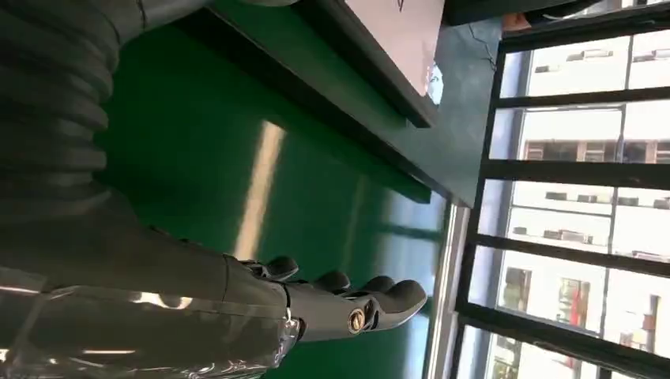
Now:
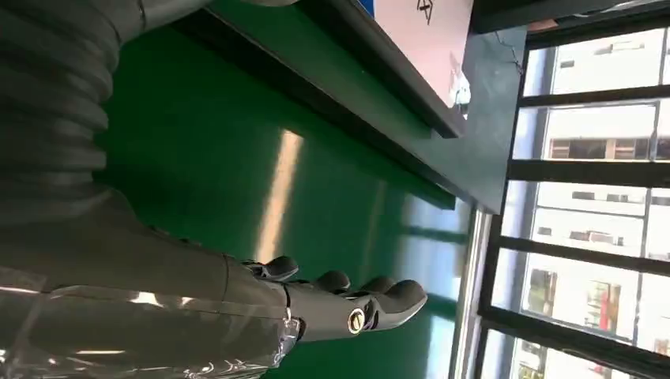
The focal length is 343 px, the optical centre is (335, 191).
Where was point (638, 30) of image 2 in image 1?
[608, 37]
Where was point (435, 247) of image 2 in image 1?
[413, 245]
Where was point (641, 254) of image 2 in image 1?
[609, 252]
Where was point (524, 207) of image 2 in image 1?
[500, 206]
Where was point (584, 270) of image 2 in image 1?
[556, 267]
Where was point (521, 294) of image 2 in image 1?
[496, 290]
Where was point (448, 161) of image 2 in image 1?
[424, 154]
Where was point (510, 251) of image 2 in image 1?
[486, 249]
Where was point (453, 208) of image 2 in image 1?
[428, 201]
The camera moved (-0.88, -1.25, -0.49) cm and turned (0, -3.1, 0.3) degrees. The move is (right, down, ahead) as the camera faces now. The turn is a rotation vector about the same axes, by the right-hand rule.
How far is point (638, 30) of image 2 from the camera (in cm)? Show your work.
Match in image 1: (608, 37)
Lens distortion: small
Without the rotation = (608, 37) rotated by (0, 3.1, -0.3) degrees = (639, 28)
Disparity in y = 28 - 30 = -2 px, too small to triangulate
Estimated depth ≈ 234.6 cm
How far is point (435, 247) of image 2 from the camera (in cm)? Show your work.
Match in image 1: (413, 245)
Lens distortion: small
Without the rotation = (413, 245) rotated by (0, 3.1, -0.3) degrees = (433, 245)
Disparity in x = 433 - 435 = -2 px, too small to triangulate
Estimated depth ≈ 66.4 cm
